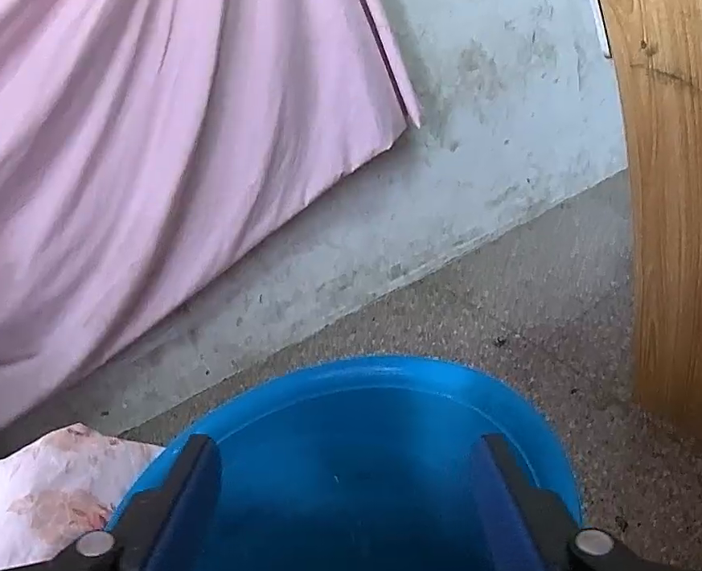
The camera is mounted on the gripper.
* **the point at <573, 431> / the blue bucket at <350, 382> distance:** 594 mm
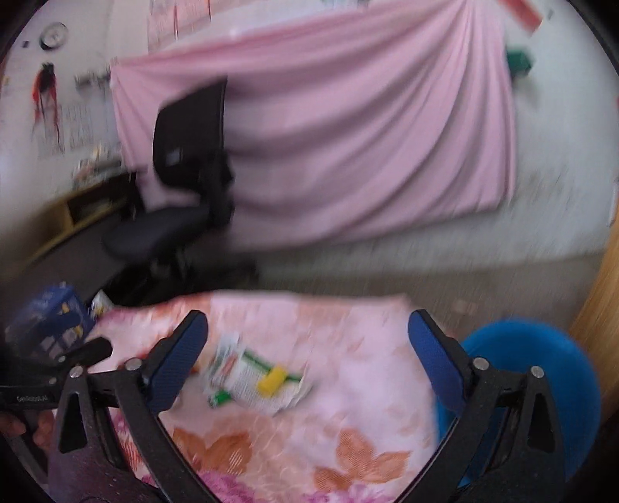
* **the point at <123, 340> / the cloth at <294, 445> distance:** 256 mm
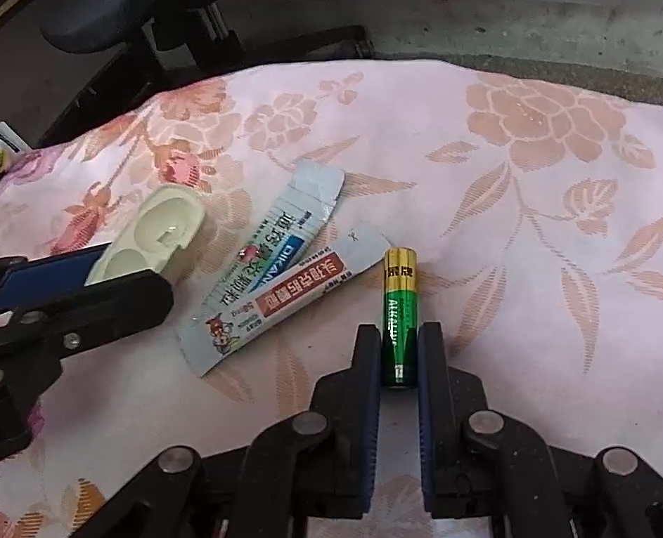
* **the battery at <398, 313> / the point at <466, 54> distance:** 1011 mm
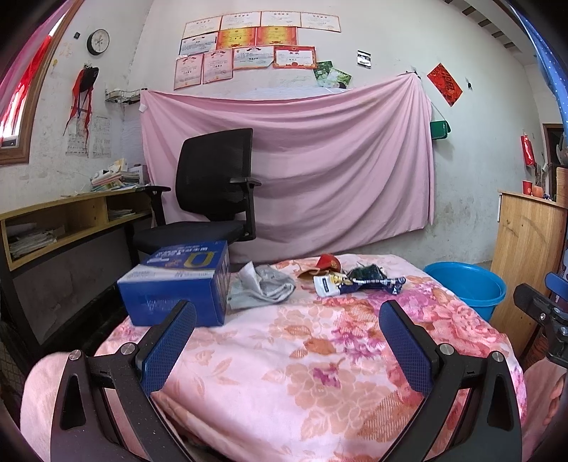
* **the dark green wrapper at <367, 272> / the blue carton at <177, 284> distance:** 278 mm
